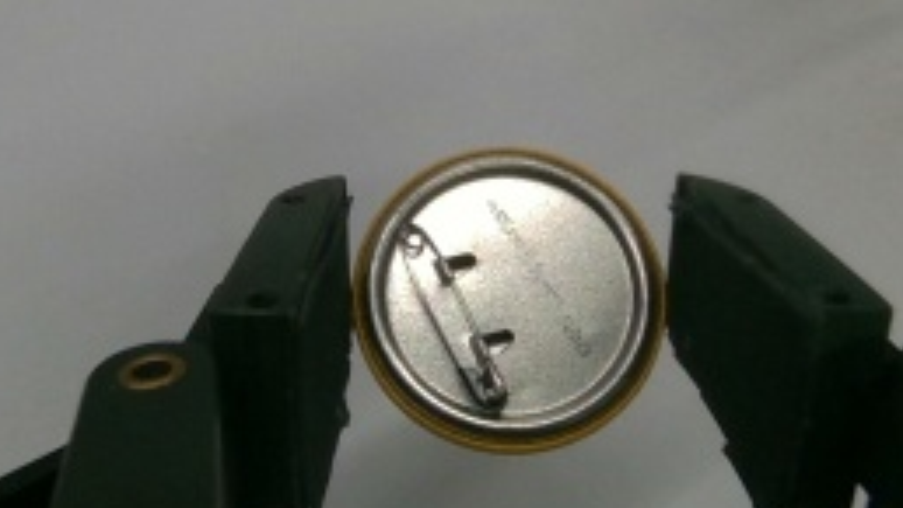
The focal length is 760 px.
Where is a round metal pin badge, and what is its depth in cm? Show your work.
Location: (505, 299)
Edges: (509, 148), (509, 453)
Span in pixels = 453 - 148 = 305 px
Physical span ≈ 3.7 cm
Depth = focal length × physical span / span in pixels = 760 × 3.7 / 305 = 9.2 cm
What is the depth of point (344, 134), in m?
0.200
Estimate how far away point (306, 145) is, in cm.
19.7
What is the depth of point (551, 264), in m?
0.092
